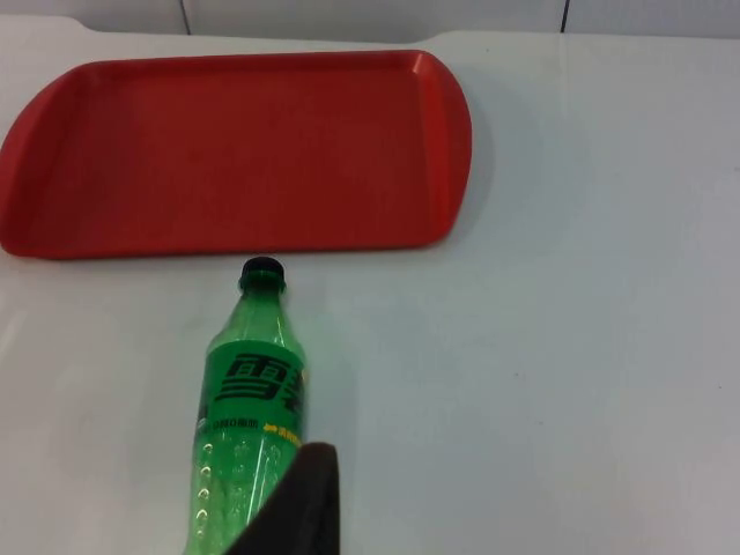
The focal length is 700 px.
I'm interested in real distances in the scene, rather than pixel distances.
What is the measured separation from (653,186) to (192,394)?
15.34 inches

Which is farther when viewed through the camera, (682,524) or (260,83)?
(260,83)

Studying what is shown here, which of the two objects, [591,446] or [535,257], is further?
[535,257]

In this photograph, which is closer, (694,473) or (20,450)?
(694,473)

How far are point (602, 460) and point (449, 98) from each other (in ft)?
1.13

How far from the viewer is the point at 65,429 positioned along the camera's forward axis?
445 millimetres

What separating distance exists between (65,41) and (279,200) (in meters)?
0.37

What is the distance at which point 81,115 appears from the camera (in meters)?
0.66

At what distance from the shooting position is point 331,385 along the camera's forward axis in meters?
0.46

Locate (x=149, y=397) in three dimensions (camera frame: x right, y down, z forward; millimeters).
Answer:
(-142, 64, 458)

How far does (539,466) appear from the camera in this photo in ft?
1.36

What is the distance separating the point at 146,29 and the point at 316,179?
0.34 m

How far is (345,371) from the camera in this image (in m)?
0.46

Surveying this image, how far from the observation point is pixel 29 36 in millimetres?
771

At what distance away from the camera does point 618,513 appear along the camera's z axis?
0.39 meters

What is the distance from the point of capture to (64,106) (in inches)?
25.41

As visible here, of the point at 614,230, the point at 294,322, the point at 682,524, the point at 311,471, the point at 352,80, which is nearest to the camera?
the point at 311,471

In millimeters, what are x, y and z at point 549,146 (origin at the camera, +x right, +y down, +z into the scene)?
(155, -130, 607)

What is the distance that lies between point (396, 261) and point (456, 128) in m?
0.14

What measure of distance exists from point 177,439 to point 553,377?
0.785 ft

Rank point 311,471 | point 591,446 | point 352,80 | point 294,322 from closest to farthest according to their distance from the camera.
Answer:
point 311,471 → point 591,446 → point 294,322 → point 352,80

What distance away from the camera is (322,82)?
68.0 centimetres

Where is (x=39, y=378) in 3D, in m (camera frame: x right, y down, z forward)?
(-0.218, 0.054, 0.471)
